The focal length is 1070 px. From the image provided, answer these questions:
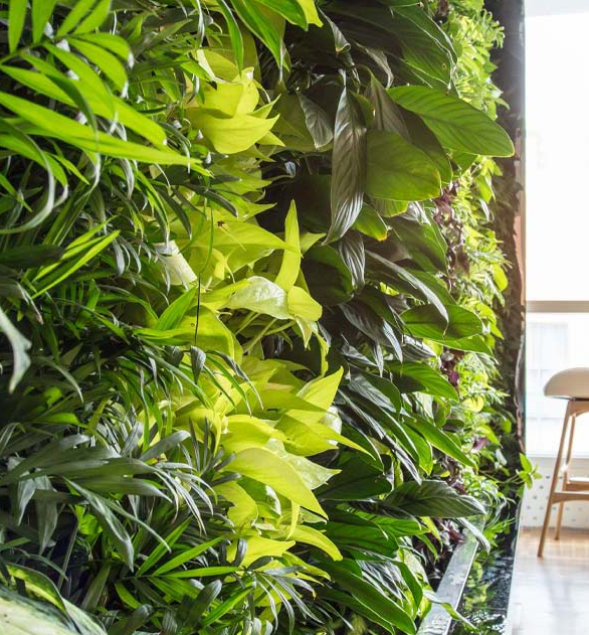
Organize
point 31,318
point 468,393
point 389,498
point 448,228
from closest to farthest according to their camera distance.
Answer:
1. point 31,318
2. point 389,498
3. point 448,228
4. point 468,393

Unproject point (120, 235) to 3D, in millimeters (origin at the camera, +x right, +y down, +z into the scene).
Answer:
(-64, -31, 400)

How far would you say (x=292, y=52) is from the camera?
75 centimetres

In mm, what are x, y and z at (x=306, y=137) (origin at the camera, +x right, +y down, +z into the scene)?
(7, -118, 692)

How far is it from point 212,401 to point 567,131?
6.55m

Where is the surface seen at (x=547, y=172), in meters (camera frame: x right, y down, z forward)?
(1.63, -0.93, 6.76)

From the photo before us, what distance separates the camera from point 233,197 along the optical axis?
53 centimetres

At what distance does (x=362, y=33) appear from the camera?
0.80m

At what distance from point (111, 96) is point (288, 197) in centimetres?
51

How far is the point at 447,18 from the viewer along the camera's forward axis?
1.44 m

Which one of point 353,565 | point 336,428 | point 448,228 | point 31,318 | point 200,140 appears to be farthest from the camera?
point 448,228

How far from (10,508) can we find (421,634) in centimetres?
79

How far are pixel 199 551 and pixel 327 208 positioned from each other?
329 millimetres

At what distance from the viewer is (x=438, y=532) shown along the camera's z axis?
4.25 ft

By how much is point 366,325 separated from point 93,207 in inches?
18.6

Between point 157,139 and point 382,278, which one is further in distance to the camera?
point 382,278

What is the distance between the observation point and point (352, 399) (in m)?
0.85

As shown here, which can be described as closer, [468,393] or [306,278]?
[306,278]

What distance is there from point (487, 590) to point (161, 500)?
3.58ft

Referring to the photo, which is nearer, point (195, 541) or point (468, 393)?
point (195, 541)

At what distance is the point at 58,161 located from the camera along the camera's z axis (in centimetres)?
30

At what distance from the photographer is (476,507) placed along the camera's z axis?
112 centimetres

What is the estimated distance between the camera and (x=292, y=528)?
0.54 m
